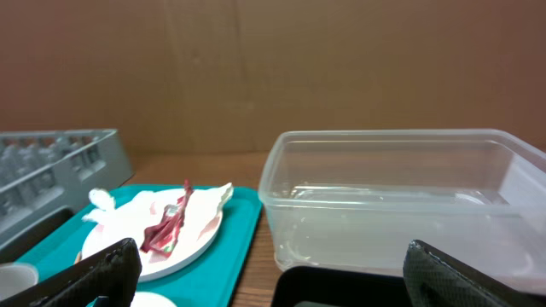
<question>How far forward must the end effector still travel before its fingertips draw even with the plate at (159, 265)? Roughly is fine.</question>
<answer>18 cm.</answer>
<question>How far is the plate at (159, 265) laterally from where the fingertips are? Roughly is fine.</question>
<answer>Left by 14 cm.</answer>
